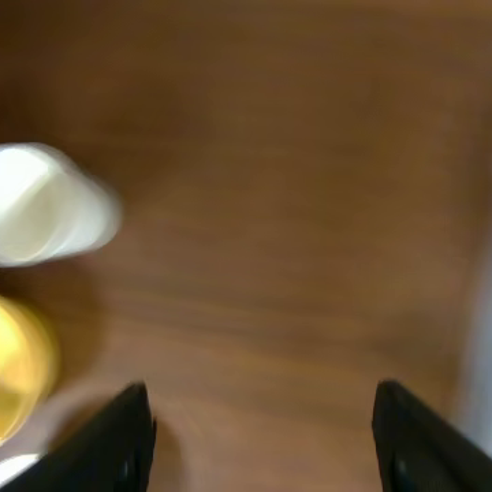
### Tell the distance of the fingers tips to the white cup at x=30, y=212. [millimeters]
Looks like 308 mm.

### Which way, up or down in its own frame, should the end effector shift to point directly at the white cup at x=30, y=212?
You'd move down.

